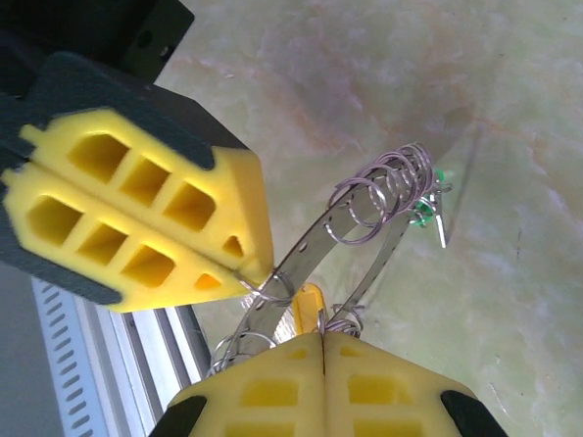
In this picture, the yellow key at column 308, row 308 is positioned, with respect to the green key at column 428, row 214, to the left.
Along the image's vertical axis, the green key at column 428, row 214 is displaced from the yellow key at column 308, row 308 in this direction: up.
